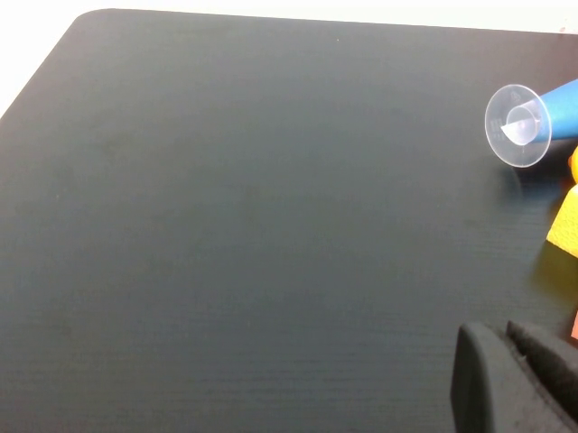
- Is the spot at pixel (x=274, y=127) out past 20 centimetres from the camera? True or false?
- True
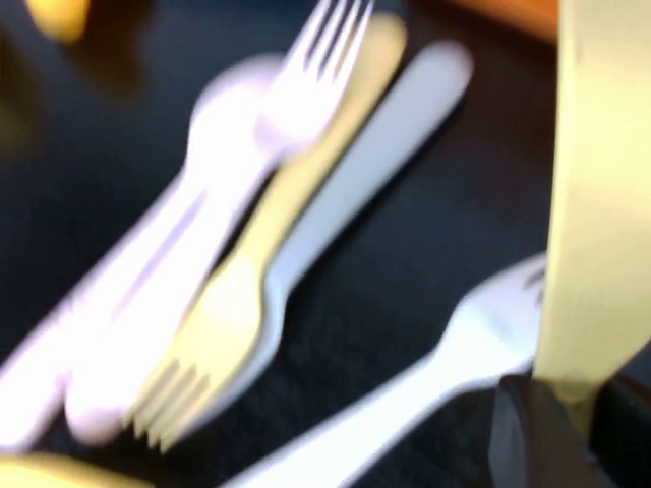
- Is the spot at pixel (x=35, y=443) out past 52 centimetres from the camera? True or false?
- False
